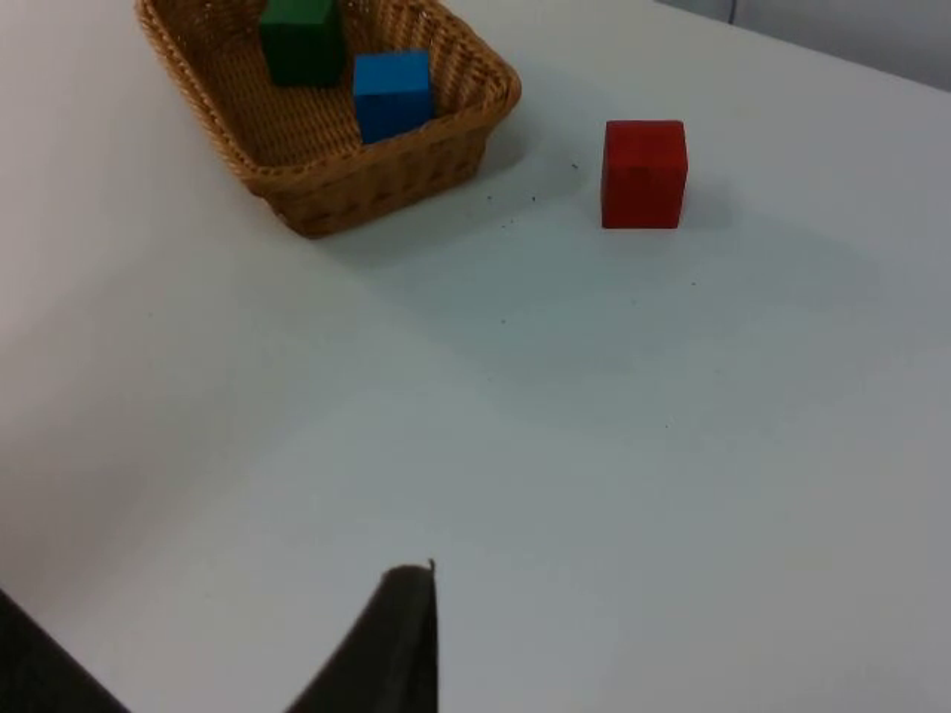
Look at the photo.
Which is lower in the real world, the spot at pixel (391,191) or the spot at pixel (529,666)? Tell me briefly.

The one that's lower is the spot at pixel (529,666).

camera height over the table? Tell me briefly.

The camera is 390 millimeters above the table.

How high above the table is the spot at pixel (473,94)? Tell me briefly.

Relative to the table, the height of the spot at pixel (473,94) is 41 millimeters.

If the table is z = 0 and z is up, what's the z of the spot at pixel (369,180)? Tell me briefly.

Measured up from the table, the spot at pixel (369,180) is at 42 millimeters.

